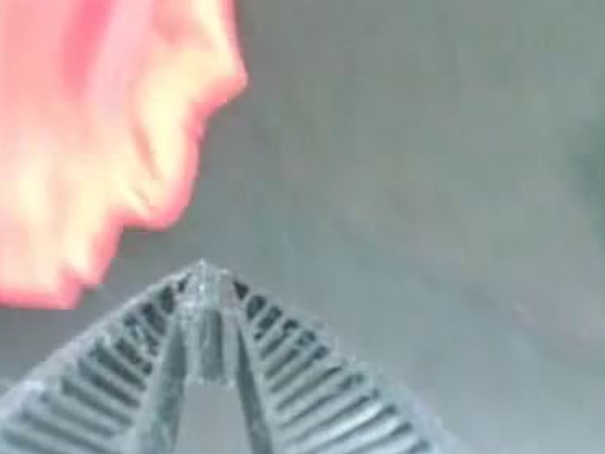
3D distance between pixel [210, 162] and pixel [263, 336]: 5.0 in
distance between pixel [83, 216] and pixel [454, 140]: 4.8 in
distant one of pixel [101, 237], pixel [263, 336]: pixel [101, 237]
